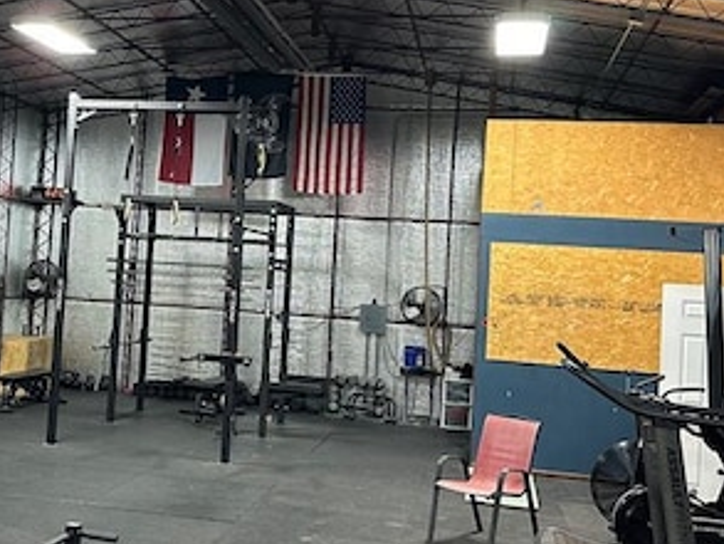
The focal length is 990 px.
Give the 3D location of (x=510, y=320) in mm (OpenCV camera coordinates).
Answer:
(1502, 486, 10833)

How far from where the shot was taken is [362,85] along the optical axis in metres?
13.2

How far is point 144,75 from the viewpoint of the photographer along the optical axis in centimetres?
1495

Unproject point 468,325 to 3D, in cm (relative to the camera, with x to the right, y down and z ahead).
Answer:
(145, 73, 1463)

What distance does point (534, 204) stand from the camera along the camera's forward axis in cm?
1090

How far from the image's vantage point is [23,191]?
49.2ft

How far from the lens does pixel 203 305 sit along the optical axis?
15099 mm

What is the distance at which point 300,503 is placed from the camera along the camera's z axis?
27.4 ft

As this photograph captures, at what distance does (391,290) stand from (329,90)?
3238 mm

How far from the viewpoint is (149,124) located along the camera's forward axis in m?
15.4

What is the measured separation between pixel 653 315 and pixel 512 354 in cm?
143

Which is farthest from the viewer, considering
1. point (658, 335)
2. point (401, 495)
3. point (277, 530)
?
point (658, 335)

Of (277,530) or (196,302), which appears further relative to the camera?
(196,302)

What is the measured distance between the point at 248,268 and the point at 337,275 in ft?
4.54

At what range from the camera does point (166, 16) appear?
39.1 feet

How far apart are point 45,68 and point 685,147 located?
8237mm

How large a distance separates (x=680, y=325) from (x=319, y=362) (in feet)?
21.0

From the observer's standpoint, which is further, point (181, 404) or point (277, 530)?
point (181, 404)

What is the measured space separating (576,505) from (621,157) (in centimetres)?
363

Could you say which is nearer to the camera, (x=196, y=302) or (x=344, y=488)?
(x=344, y=488)

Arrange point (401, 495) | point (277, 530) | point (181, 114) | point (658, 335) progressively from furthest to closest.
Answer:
point (181, 114)
point (658, 335)
point (401, 495)
point (277, 530)

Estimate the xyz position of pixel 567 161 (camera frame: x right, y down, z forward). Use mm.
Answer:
(2103, -1168, 10860)

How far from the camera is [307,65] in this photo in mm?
11848
